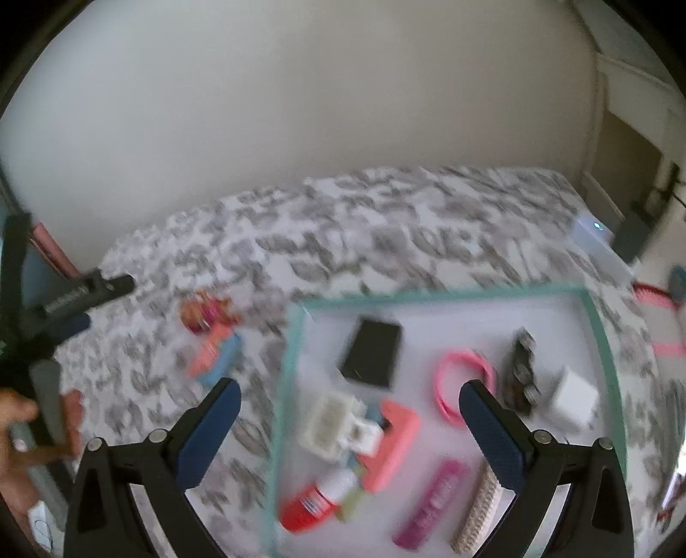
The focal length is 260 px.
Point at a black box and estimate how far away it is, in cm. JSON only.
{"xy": [371, 351], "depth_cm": 20.3}
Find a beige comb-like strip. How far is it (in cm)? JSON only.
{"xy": [476, 513], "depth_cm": 12.1}
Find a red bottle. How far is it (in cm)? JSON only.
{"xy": [312, 502], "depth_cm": 14.2}
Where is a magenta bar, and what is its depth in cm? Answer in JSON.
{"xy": [431, 502], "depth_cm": 14.1}
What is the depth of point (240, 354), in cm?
26.5
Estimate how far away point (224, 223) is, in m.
0.431
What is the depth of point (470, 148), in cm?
38.2
